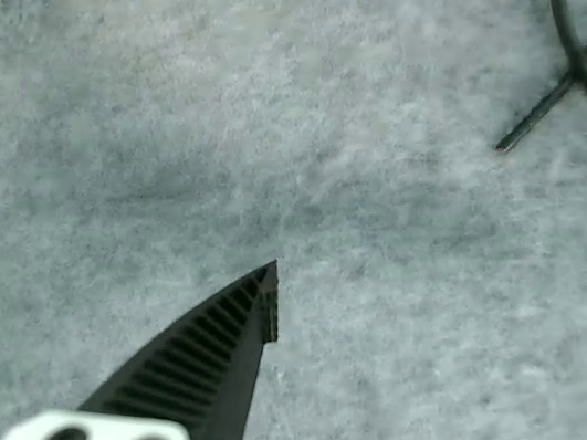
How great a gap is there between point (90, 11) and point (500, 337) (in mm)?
172

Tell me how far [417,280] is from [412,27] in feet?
0.26

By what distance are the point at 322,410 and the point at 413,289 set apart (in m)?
0.05

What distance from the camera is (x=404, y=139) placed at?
154mm

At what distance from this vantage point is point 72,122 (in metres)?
0.18

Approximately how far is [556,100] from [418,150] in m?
0.04

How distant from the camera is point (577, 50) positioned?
13.7 cm

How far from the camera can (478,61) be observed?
0.490ft

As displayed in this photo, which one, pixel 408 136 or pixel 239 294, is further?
pixel 408 136

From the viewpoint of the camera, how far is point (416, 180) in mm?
154

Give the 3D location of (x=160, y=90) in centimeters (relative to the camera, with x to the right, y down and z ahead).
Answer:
(-4.5, -4.4, 17.0)

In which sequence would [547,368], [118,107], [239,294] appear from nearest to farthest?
[239,294]
[547,368]
[118,107]

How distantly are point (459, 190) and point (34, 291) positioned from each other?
0.491 ft

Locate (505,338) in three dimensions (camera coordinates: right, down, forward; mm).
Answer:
(63, 35, 148)

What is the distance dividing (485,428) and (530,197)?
7.0cm

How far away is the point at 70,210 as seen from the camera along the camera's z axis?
0.18 meters

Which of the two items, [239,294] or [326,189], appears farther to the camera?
[326,189]

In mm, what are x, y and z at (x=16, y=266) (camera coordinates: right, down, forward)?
(-100, 17, 182)

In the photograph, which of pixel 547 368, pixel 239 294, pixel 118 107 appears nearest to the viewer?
pixel 239 294

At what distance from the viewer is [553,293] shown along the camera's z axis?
0.479 feet

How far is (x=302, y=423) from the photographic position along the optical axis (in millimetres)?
161

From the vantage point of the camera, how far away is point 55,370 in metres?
0.18
